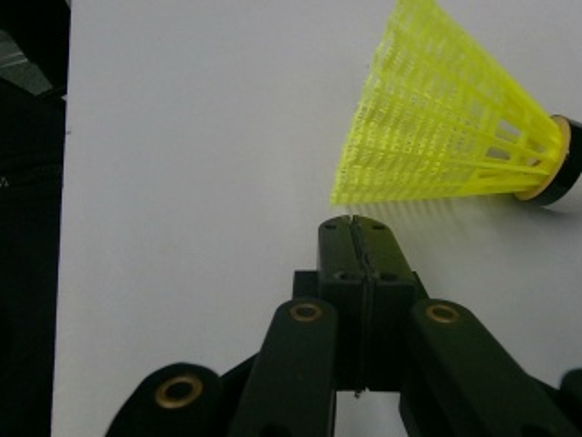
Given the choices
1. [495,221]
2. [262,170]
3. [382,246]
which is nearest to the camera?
[382,246]

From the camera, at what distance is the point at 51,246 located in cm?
20.8

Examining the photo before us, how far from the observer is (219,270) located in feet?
0.455

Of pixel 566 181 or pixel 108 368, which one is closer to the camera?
pixel 566 181

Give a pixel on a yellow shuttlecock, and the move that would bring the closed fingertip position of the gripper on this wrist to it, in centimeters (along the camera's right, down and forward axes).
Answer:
[461, 137], offset (2.8, -2.6, -1.6)

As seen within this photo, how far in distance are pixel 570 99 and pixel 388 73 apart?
0.091 meters

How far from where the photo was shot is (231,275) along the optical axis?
13.7 cm

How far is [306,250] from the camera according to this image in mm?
135

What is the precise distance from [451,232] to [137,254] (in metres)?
0.111

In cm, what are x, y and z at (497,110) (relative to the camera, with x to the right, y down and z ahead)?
(5.2, -2.7, 9.7)

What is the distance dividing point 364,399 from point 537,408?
0.060m

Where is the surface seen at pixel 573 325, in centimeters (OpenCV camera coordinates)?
(8.2, 3.1, 10.9)

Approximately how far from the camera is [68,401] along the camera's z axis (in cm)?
13.3

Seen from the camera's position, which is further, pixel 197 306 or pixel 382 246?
pixel 197 306

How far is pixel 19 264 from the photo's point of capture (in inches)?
8.03

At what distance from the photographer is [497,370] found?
0.169 feet

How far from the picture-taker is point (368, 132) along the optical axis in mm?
90
